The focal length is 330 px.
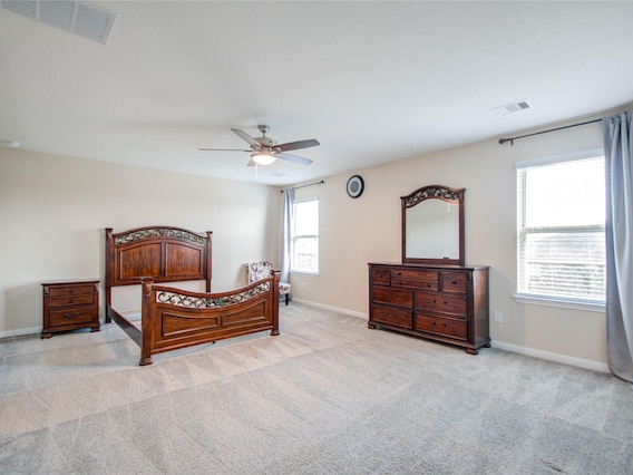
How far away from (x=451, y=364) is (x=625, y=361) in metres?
1.49

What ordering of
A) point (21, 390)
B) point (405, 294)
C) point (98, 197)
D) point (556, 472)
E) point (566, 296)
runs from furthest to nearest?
point (98, 197), point (405, 294), point (566, 296), point (21, 390), point (556, 472)

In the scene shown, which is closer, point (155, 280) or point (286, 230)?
point (155, 280)

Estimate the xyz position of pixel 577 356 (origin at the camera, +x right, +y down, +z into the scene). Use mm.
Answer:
(2670, 1211, 3292)

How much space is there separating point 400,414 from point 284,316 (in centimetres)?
331

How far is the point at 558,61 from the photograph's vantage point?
2.28 metres

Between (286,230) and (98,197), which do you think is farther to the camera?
(286,230)

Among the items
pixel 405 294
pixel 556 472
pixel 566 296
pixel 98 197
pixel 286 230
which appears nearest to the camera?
pixel 556 472

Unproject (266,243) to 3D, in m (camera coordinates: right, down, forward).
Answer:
(-1.08, 0.13, 7.10)

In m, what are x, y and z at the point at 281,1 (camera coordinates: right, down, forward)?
(-0.19, -1.26, 1.73)

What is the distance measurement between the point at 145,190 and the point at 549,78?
5.60m

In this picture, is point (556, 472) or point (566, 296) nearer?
point (556, 472)

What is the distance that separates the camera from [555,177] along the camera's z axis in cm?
350

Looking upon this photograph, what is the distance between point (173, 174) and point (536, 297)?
5.75 m

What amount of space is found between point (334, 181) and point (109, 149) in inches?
140

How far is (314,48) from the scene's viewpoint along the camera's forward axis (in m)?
2.14

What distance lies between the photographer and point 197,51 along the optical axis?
218 centimetres

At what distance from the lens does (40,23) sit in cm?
193

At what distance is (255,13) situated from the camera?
5.98ft

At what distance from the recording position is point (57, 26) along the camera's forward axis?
1936 millimetres

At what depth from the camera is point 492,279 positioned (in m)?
3.94

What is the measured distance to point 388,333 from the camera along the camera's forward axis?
4458 millimetres

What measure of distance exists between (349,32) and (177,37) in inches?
41.8
